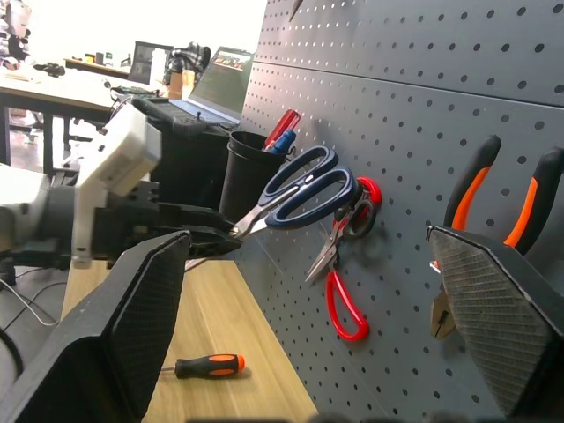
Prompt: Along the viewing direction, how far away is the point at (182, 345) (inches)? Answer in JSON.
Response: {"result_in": 18.4}

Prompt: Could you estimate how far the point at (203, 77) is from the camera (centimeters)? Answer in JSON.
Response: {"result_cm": 117.2}

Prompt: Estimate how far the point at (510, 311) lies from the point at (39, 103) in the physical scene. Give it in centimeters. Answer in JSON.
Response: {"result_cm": 137.4}

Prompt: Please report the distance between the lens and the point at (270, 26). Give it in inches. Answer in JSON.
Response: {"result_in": 25.2}

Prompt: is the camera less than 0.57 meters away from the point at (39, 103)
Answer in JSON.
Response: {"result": false}

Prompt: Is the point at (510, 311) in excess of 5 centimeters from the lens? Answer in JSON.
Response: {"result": true}

